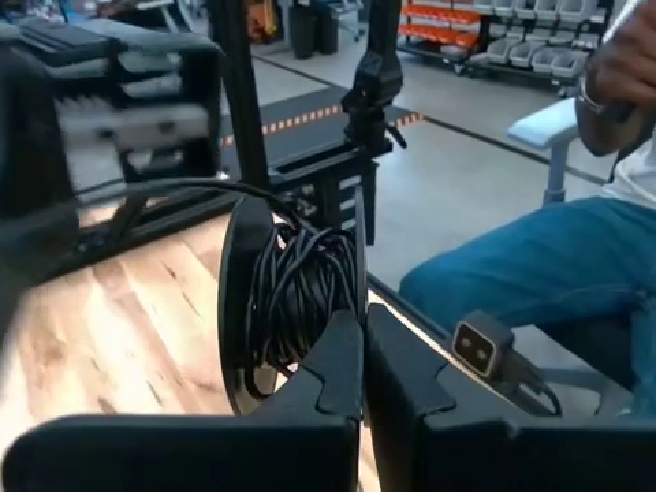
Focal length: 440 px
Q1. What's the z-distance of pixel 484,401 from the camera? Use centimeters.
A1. 6.1 centimeters

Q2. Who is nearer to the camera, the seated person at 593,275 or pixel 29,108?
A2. pixel 29,108

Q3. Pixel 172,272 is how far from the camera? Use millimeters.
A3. 589 millimeters

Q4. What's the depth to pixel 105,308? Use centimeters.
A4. 53.5 centimeters

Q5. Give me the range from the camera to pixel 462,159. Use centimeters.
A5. 254.0 centimeters

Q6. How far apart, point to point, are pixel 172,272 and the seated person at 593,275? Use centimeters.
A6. 67.5 centimeters

